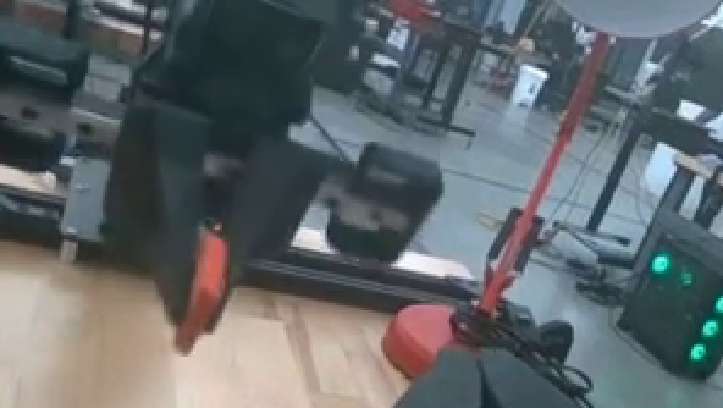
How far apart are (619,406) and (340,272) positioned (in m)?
2.43

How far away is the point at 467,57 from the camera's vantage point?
218.61 inches

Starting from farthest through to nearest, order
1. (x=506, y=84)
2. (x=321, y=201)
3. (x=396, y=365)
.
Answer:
(x=506, y=84), (x=396, y=365), (x=321, y=201)

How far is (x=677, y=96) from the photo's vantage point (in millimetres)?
4457

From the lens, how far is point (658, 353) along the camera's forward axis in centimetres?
351.9

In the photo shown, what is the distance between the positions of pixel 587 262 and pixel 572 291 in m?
0.38

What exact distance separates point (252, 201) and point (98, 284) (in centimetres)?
37.4

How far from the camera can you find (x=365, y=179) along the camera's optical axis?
0.34m

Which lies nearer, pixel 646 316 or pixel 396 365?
pixel 396 365

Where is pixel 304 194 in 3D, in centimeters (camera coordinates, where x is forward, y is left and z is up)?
(31.5, 2.2, 0.3)

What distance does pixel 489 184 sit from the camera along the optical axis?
5380 millimetres

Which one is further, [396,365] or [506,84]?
[506,84]

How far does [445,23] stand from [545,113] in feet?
3.06

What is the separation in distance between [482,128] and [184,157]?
536.8cm

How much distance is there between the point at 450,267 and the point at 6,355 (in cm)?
52.9

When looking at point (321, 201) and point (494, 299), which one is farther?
point (494, 299)

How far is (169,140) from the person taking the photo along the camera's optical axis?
29.3cm

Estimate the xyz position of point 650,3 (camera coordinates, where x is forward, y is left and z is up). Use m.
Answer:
(0.486, -0.178, 0.122)

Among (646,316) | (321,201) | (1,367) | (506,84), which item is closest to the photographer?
(321,201)

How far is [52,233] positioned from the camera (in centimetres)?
65.4

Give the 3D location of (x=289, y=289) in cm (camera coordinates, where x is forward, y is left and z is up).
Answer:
(72.9, 6.5, -7.9)

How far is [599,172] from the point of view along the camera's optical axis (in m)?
5.09

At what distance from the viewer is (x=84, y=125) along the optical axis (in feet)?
1.02
